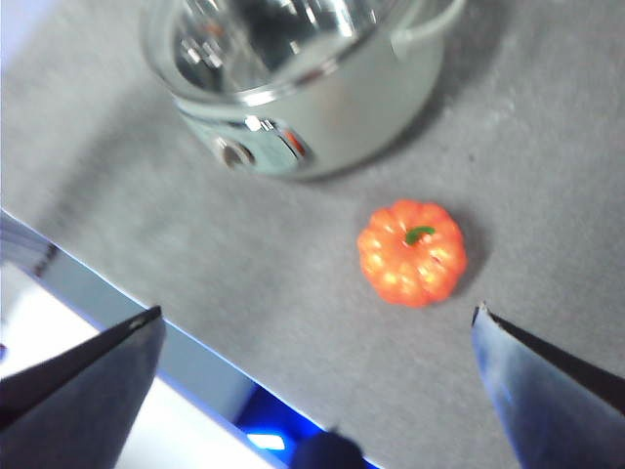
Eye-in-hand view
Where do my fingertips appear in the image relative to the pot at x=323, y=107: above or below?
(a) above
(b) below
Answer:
(b)
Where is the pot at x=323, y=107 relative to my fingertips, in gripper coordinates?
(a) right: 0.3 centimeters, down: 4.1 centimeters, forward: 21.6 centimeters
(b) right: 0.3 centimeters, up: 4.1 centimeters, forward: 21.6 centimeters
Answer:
(b)
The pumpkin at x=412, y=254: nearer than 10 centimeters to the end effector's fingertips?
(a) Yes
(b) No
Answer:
(b)
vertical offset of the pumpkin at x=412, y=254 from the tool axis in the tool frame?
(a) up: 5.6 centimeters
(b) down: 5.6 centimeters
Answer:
(b)
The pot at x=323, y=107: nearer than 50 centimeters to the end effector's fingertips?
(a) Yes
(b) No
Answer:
(a)
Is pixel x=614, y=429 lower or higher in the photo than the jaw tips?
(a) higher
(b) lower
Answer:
(b)
